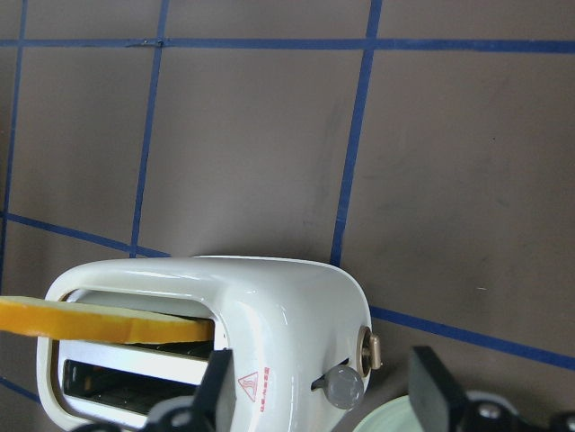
From the camera, how far is the point at 468,220? I need it in inches. Answer: 13.7 inches
Which of the two, the point at 350,205 or the toaster at 269,306, is further from the camera? Answer: the point at 350,205
Find the depth of the point at 285,149. I need it in inches. Answer: 16.3 inches
camera distance: the point at 6,96 less than the point at 138,229? Yes or no? Answer: no
Report the depth value at the point at 526,346. I need it in inches. Answer: 13.1 inches
how far away is the point at 249,67 from the camera in this shot
I need it in inches. Answer: 16.8 inches
